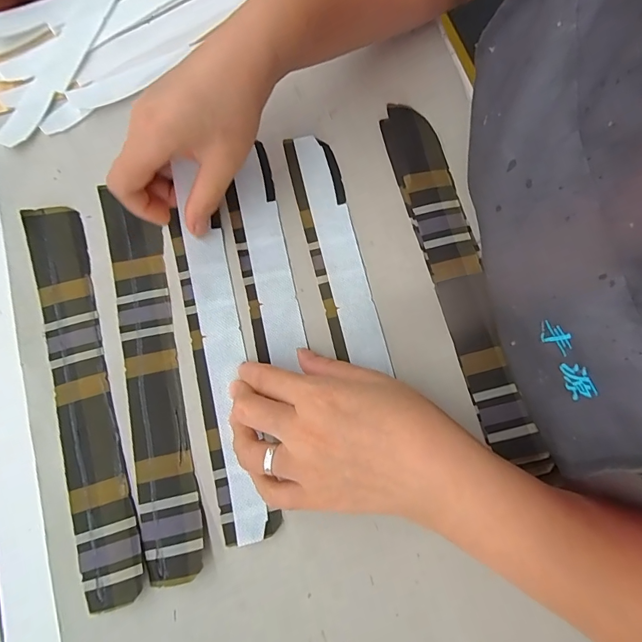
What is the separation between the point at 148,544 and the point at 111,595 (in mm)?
31

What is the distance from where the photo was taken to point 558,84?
173mm

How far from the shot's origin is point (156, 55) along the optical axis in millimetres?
317

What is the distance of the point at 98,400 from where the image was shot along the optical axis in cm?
25.7

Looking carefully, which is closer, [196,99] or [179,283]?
[196,99]

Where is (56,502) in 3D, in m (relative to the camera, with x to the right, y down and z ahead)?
(-0.161, 0.110, 0.242)

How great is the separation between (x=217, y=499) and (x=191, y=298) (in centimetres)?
13.2

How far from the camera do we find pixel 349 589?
237mm

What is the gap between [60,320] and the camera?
0.269 m

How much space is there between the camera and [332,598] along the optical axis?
235mm

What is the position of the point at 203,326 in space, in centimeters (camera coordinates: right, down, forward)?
(-8.1, 0.4, 27.2)

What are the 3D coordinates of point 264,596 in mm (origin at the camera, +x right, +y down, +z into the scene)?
(-33, 164, 235)

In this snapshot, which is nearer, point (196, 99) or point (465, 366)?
point (196, 99)

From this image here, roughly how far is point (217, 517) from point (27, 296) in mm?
196

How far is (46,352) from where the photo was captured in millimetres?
263

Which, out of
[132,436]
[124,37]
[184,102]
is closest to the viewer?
[184,102]

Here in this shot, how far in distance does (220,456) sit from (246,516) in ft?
0.129

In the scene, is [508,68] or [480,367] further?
[480,367]

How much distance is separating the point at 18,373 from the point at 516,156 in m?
0.323

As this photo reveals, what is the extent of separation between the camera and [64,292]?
0.273m

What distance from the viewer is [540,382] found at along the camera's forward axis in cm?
21.2

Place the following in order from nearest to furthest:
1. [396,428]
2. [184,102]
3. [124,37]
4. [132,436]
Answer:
[396,428] → [184,102] → [132,436] → [124,37]

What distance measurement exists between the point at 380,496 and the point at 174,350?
162 mm
